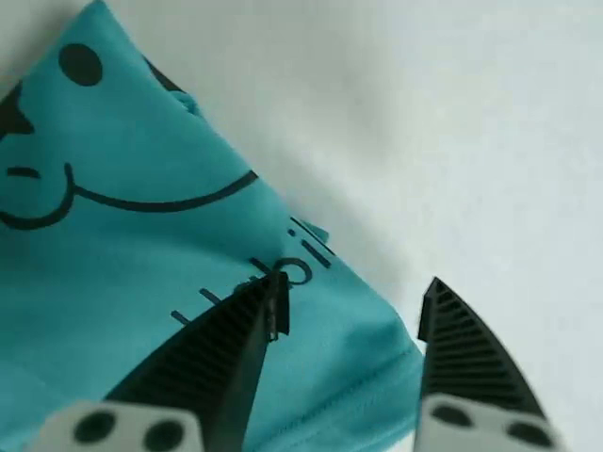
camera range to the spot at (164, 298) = 14.8 cm.
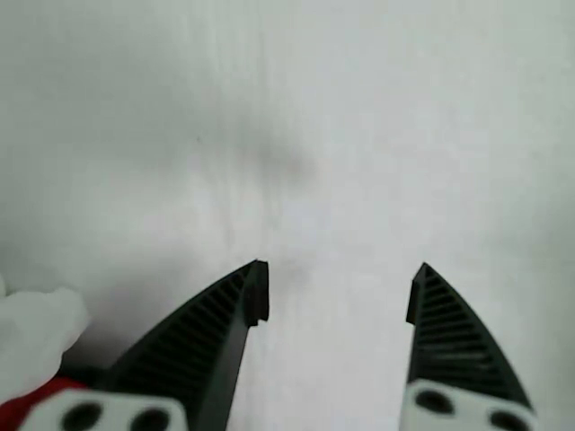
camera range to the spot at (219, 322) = 10.0 cm.
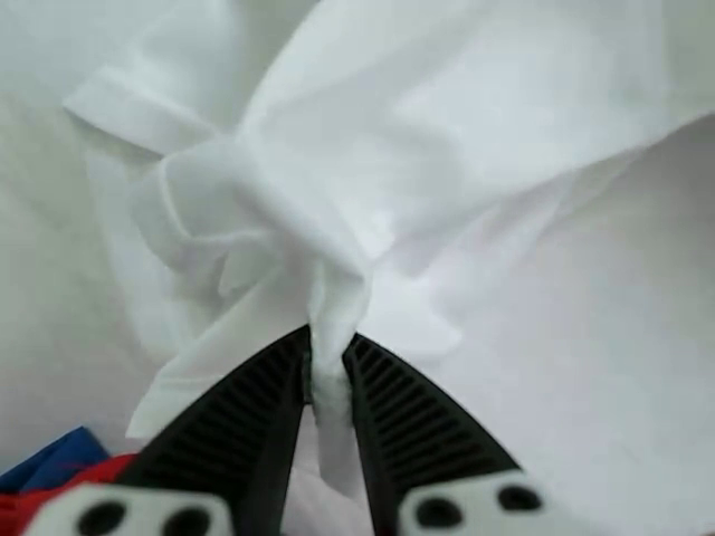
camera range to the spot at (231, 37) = 14.8 cm.
